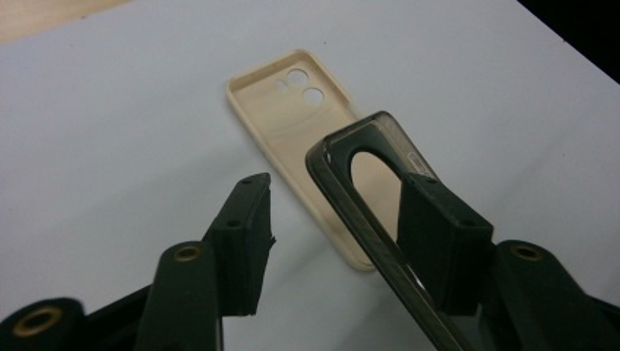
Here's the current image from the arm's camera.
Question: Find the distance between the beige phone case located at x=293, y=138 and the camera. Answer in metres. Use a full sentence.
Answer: The beige phone case located at x=293, y=138 has a depth from the camera of 0.237 m.

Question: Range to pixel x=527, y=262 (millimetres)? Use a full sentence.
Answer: The camera is separated from pixel x=527, y=262 by 63 mm.

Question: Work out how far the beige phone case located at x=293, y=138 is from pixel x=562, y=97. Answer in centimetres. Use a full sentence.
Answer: The distance of the beige phone case located at x=293, y=138 from pixel x=562, y=97 is about 27.5 cm.

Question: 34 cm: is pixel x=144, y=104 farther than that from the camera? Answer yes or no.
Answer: No.

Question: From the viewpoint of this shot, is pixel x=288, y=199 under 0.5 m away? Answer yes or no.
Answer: Yes.

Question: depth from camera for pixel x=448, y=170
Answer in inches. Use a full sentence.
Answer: In camera coordinates, pixel x=448, y=170 has a depth of 10.0 in.

